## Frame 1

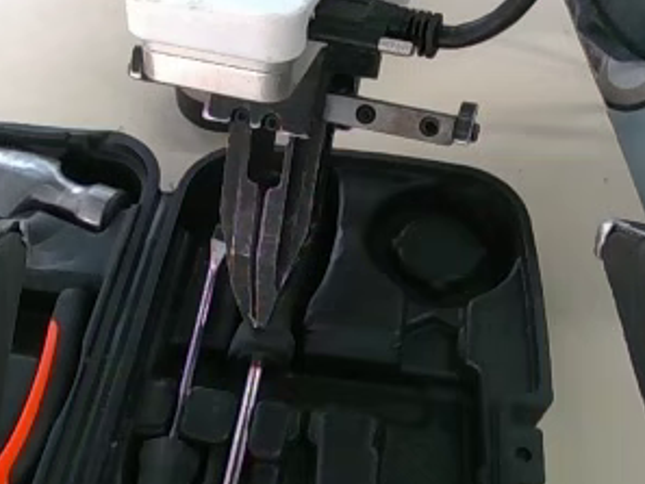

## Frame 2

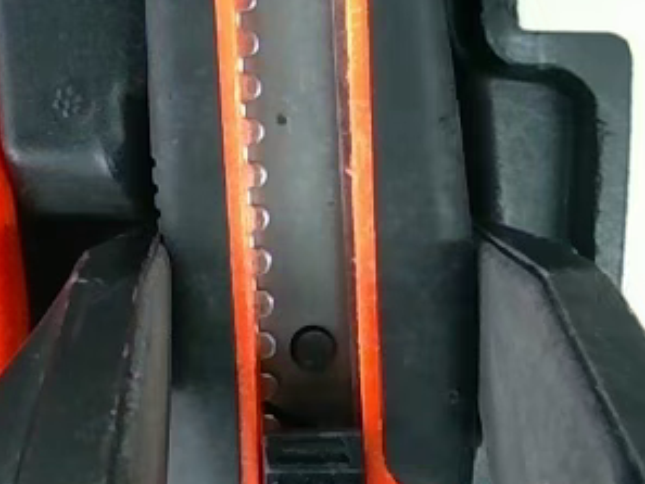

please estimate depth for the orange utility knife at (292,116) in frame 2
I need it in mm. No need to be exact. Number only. 101
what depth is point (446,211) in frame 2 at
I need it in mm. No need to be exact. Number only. 103
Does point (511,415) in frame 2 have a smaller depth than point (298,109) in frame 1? Yes.
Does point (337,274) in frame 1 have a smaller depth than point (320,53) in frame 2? No.
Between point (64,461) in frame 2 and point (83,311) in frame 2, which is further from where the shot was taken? point (83,311) in frame 2
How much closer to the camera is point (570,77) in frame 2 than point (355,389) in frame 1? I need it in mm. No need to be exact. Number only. 187
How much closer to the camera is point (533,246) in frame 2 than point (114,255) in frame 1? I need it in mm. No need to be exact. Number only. 201
